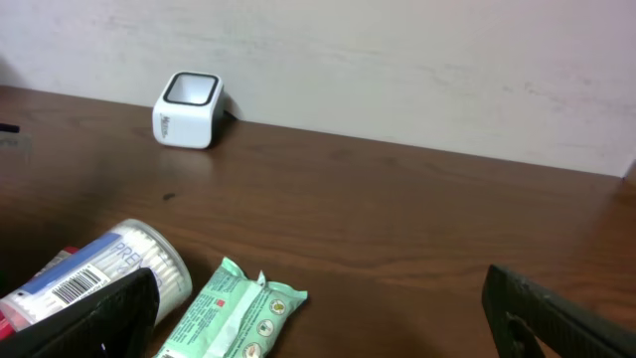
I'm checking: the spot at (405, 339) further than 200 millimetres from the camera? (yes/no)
Yes.

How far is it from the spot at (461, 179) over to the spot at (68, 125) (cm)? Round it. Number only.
65

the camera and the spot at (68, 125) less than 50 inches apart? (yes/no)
Yes.

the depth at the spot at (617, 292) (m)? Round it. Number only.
0.35

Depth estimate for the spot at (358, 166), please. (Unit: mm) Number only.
522

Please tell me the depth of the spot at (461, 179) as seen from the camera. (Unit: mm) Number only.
529

